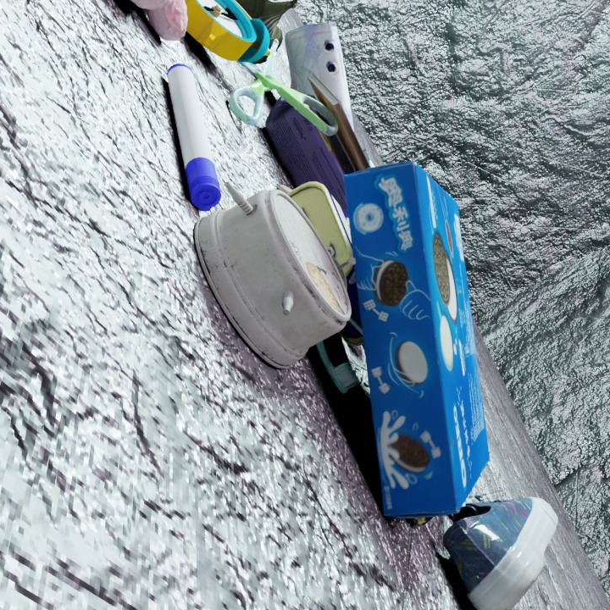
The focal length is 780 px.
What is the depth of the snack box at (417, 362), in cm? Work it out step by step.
Endpoints: (397, 162), (439, 514)
True size ≈ 27.6 cm
Size in the image = √((439 - 397)² + (514 - 162)²) = 354 px
Depth = focal length × true size / size in the image = 780 × 27.6 / 354 = 60.8 cm
